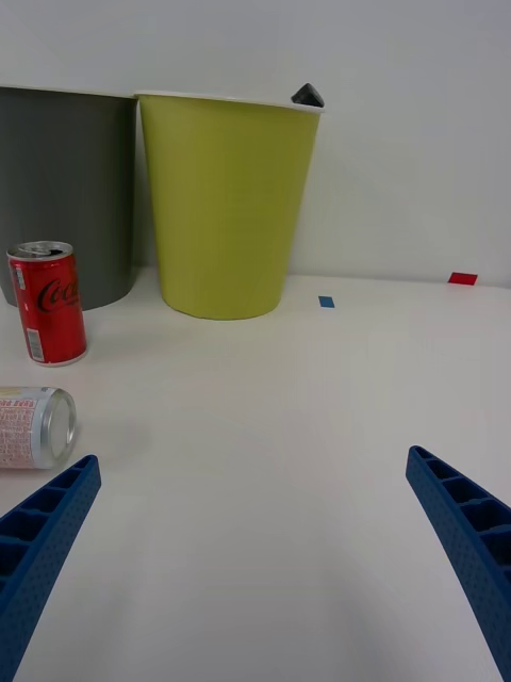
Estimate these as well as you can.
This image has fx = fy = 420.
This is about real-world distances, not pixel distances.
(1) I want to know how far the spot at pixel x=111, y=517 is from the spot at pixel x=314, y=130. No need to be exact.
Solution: 414 mm
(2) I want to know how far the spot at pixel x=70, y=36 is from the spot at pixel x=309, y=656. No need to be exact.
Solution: 646 mm
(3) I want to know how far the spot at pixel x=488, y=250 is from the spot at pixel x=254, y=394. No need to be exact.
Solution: 505 mm
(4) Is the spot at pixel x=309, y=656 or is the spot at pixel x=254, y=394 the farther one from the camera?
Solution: the spot at pixel x=254, y=394
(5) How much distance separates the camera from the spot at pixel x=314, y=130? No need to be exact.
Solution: 445 mm
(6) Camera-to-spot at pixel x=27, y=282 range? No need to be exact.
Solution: 346 mm
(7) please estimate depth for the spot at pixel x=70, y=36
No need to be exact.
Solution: 497 mm
